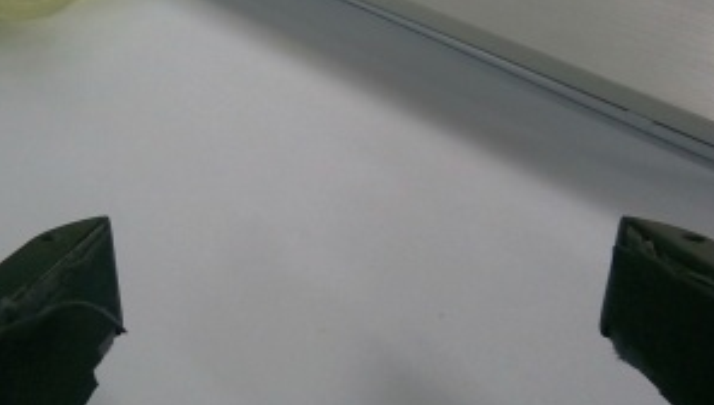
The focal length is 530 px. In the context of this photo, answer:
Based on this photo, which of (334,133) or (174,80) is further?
(174,80)

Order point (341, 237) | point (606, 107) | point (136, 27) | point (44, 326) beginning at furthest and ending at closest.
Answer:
point (136, 27) > point (606, 107) > point (341, 237) > point (44, 326)

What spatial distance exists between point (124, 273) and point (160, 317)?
24 mm

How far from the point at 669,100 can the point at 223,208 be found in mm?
166

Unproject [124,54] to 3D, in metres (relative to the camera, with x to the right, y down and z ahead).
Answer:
(-0.118, -0.075, 0.256)

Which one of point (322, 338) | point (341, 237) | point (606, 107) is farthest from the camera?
point (606, 107)

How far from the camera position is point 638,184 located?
7.64 inches

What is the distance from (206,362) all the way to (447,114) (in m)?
0.134

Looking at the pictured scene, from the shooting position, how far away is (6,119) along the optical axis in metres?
0.232

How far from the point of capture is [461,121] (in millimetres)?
216

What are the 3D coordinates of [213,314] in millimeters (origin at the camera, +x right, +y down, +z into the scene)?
(-48, 37, 170)

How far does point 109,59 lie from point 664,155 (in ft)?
0.816

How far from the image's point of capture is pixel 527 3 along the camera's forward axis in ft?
0.776

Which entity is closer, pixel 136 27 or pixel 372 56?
pixel 372 56

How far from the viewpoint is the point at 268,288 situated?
175 mm

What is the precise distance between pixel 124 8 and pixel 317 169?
166mm

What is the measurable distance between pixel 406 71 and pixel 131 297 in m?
0.148

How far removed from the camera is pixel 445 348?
0.161 m

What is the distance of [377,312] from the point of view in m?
0.168

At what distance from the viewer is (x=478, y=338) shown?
0.532 ft

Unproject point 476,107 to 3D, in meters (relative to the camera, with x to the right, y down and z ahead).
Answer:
(0.049, -0.039, 0.221)

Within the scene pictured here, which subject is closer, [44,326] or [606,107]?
[44,326]

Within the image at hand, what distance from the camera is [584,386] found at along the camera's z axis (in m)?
0.153
